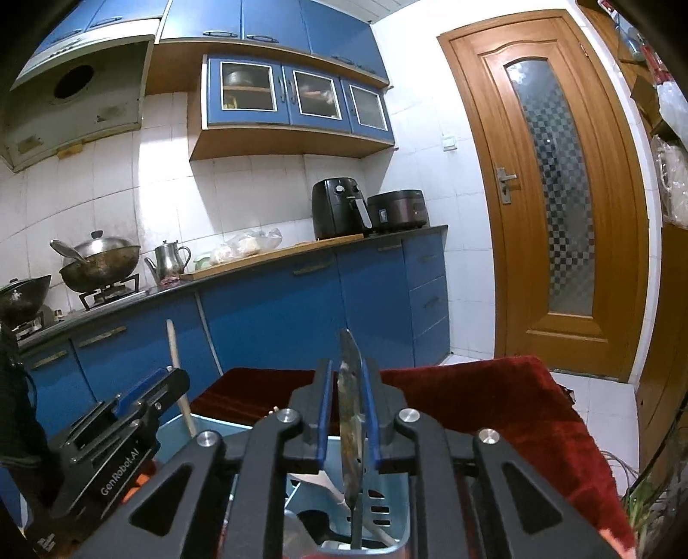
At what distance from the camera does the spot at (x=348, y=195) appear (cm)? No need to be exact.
112 centimetres
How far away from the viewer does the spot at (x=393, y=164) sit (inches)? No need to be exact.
57 inches
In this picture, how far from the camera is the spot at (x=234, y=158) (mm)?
1069 millimetres
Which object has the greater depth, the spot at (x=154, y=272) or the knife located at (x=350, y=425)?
the spot at (x=154, y=272)
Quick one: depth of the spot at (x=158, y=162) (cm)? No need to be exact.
83 centimetres
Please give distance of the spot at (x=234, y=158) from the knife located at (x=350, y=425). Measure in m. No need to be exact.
1.31 metres
